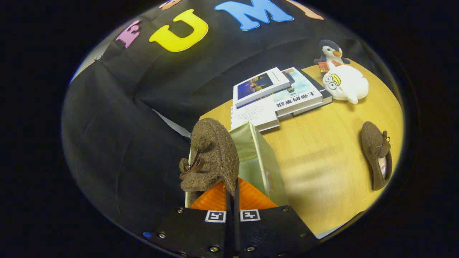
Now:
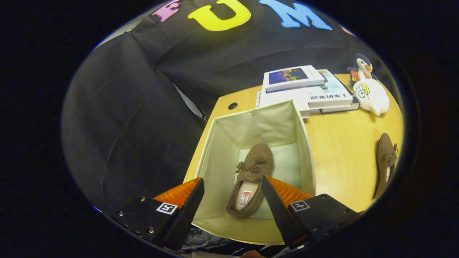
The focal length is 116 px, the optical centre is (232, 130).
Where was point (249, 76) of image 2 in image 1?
[222, 91]
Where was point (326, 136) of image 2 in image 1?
[301, 139]
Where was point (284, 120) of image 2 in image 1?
[248, 138]
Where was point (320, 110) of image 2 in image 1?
[291, 114]
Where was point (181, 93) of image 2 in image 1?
[165, 119]
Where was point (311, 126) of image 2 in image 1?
[284, 132]
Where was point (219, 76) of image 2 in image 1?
[194, 97]
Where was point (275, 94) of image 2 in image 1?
[244, 109]
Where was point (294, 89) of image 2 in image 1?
[262, 98]
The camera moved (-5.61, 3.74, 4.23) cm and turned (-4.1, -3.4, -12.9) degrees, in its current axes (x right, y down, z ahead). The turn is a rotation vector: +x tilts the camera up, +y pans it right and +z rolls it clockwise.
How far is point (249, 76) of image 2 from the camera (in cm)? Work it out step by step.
Match in image 1: (222, 91)
Lens distortion: too large to triangulate
Depth ≈ 57.1 cm
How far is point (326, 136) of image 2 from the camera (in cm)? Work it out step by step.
Match in image 1: (301, 139)
Lens distortion: too large to triangulate
Depth ≈ 25.2 cm
